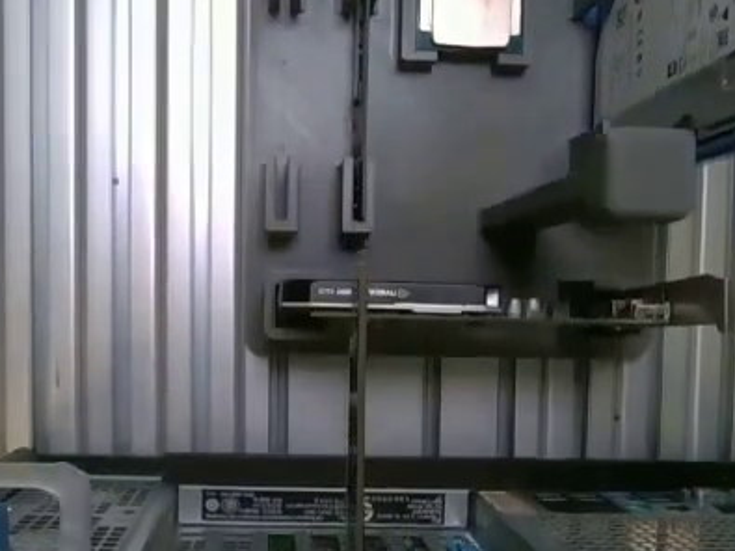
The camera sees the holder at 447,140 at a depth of 0.378 metres.
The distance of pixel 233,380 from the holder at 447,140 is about 0.161 metres.
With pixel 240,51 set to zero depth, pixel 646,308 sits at -0.064 metres.
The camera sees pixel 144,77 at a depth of 0.367 metres.
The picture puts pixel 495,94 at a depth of 0.382 metres.
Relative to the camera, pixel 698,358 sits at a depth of 0.404 metres.
